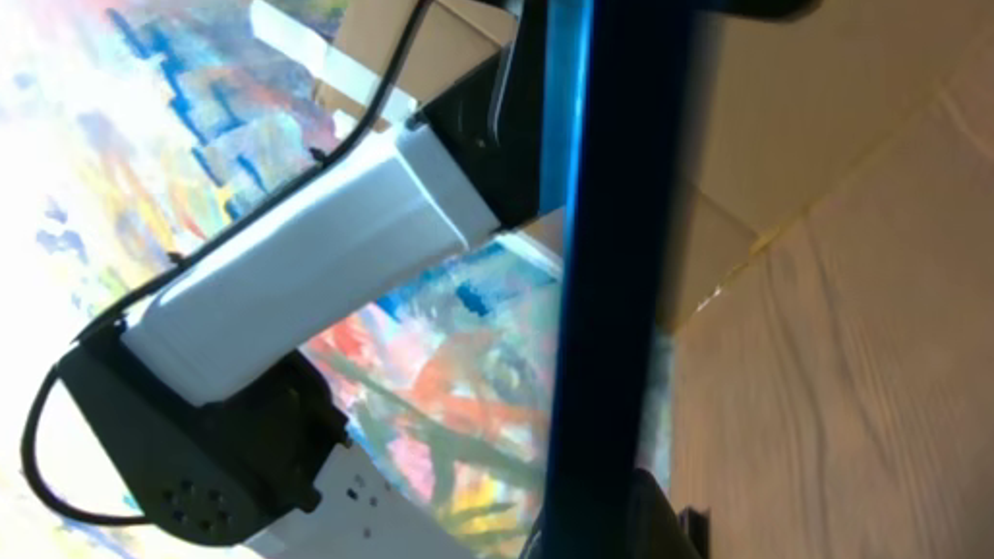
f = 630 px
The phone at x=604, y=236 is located 5.9cm from the end effector's fingertips.
